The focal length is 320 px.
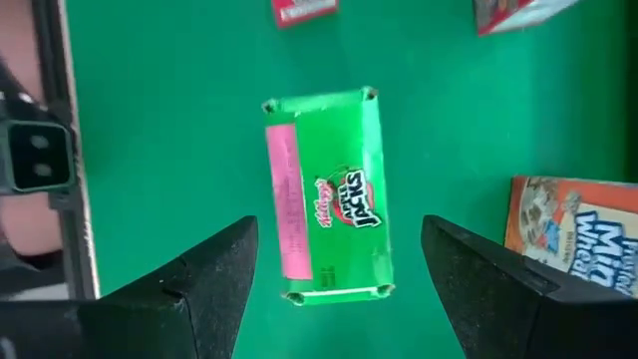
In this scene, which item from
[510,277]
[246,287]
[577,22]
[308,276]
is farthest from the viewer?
[577,22]

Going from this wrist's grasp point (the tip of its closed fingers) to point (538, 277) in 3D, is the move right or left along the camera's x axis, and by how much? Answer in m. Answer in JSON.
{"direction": "right", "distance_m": 0.034}

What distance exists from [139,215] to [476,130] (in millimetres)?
254

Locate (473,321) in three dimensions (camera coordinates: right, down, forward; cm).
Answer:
(3.9, 3.5, 8.0)

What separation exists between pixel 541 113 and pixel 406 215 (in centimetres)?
12.0

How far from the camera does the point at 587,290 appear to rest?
0.06 metres

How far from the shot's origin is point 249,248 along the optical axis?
0.10 metres

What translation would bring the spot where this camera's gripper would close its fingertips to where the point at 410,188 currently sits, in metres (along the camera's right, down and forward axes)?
(0.057, -0.012, 0.127)

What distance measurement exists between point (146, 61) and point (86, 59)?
44 millimetres

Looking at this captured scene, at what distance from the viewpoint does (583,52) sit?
0.23 metres

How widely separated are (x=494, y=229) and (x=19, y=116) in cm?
32.8

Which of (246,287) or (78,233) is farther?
(78,233)

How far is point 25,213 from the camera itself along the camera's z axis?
238mm

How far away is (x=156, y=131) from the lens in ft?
0.78

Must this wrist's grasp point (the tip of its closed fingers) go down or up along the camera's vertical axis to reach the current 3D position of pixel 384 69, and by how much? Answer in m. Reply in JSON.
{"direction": "up", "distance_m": 0.096}

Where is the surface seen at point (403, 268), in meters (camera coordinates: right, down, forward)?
(0.064, 0.066, 0.241)

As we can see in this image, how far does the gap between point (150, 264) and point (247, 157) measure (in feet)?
0.36

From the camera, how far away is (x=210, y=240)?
3.32 inches

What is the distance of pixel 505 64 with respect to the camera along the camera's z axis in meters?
0.23

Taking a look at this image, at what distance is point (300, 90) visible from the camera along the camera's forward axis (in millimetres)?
232

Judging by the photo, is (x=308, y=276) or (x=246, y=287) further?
(x=308, y=276)

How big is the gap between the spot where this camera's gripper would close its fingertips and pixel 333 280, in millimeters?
27

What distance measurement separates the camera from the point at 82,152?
240 mm

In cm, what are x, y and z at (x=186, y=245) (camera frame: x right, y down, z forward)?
(-9.7, 4.9, 24.4)

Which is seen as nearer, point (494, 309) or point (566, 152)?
point (494, 309)

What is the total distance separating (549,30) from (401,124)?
121mm

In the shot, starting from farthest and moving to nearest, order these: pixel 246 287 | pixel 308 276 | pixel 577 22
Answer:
pixel 577 22, pixel 308 276, pixel 246 287
